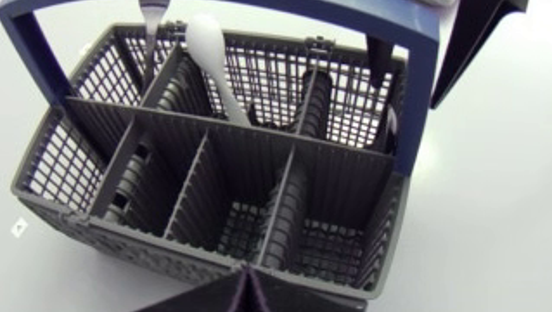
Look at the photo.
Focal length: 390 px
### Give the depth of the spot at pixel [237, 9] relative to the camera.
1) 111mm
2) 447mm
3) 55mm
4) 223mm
2

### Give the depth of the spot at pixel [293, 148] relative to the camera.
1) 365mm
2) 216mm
2

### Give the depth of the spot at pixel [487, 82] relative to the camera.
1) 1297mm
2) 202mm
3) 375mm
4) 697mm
3

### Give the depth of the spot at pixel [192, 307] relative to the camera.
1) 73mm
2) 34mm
1

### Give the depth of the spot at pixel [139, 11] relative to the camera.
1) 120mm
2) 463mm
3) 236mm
2

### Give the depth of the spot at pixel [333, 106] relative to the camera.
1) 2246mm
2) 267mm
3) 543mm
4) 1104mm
2

